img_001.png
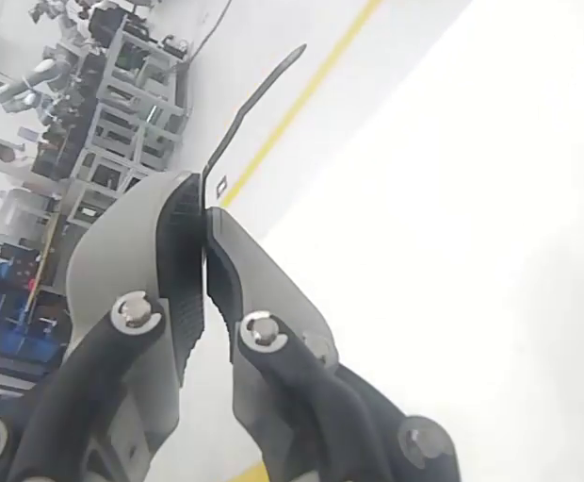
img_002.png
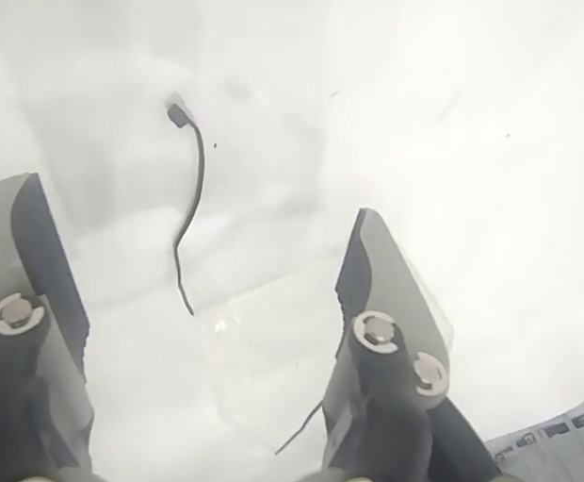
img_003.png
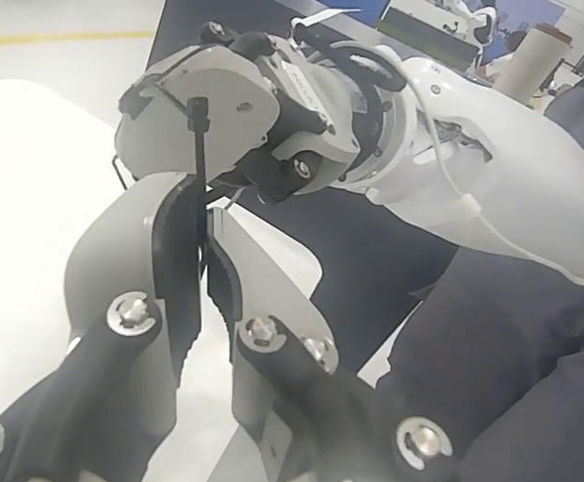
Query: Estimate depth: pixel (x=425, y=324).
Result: ~0.66 m.
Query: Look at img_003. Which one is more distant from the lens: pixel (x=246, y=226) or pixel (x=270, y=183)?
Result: Pixel (x=246, y=226).
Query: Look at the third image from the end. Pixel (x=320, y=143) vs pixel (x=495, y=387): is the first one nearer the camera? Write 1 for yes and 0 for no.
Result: 0
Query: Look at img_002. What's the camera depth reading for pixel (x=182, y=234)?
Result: ~0.16 m.
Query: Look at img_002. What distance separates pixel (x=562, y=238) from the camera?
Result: ~0.26 m.
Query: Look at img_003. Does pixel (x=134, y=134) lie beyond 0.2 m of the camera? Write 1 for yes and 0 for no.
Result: 0
